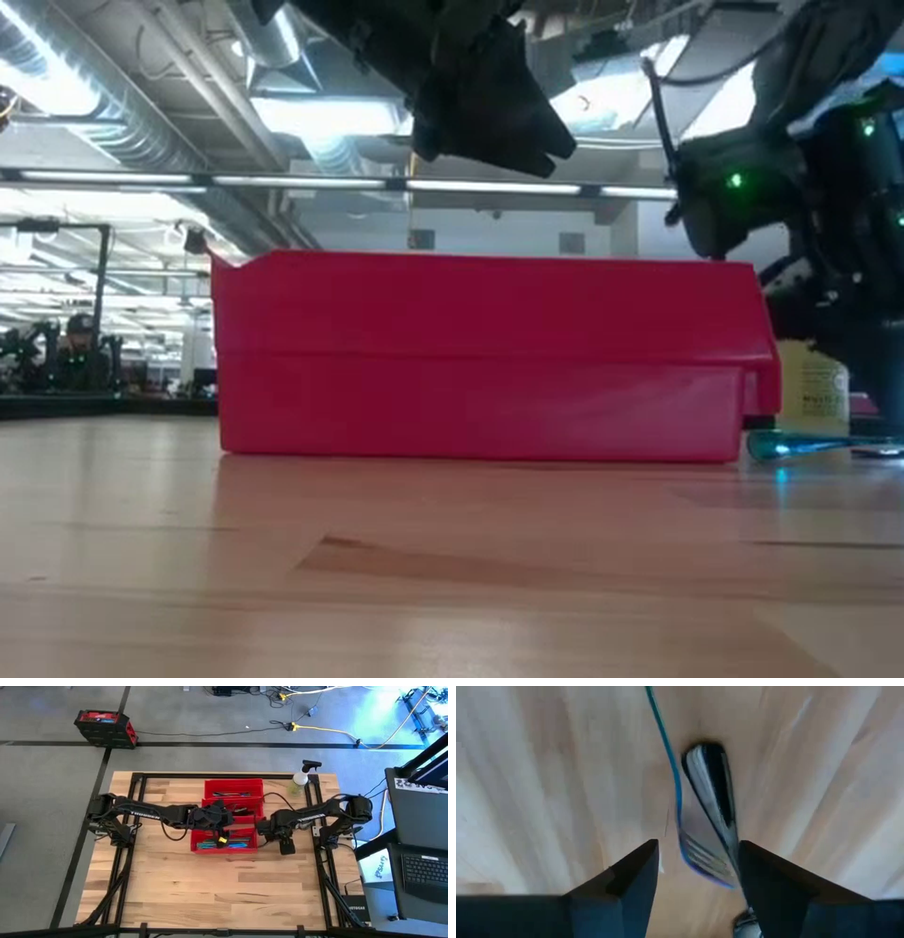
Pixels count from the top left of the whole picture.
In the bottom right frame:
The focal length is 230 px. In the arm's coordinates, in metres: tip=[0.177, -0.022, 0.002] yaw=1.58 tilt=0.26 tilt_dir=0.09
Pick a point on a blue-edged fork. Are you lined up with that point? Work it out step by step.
Blue-edged fork: pixel (696, 850)
Going straight down, the gripper lands at: (697, 829)
Gap right in the image ≈ 0.000 m
Gap up in the image ≈ -0.016 m
Image right, in the arm's axes = (cos(yaw), sin(yaw)) = (cos(1.58), sin(1.58)) = (-0.009, 1.000)
Image up, in the arm's axes = (-sin(yaw), cos(yaw)) = (-1.000, -0.009)
Move = gap right * image right + gap up * image up = 0.000 * (-0.009, 1.000) + (-0.016) * (-1.000, -0.009) = (0.016, 0.000) m
New position = tip + move = (0.177, -0.022) + (0.016, 0.000) = (0.193, -0.022) m
Length of the move = sqrt(0.016^2 + 0.000^2) = 0.016 m
Lined up (within 0.02 m)? 0.016 < 0.02, so yes
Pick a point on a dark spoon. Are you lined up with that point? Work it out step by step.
Dark spoon: pixel (711, 774)
Going straight down, the gripper lands at: (697, 829)
Gap right in the image ≈ 0.003 m
Gap up in the image ≈ 0.035 m
Image right, in the arm's axes = (cos(yaw), sin(yaw)) = (cos(1.58), sin(1.58)) = (-0.009, 1.000)
Image up, in the arm's axes = (-sin(yaw), cos(yaw)) = (-1.000, -0.009)
Move = gap right * image right + gap up * image up = 0.003 * (-0.009, 1.000) + 0.035 * (-1.000, -0.009) = (-0.035, 0.003) m
New position = tip + move = (0.177, -0.022) + (-0.035, 0.003) = (0.142, -0.019) m
Length of the move = sqrt((-0.035)^2 + 0.003^2) = 0.035 m
Lined up (within 0.02 m)? 0.035 >= 0.02, so no
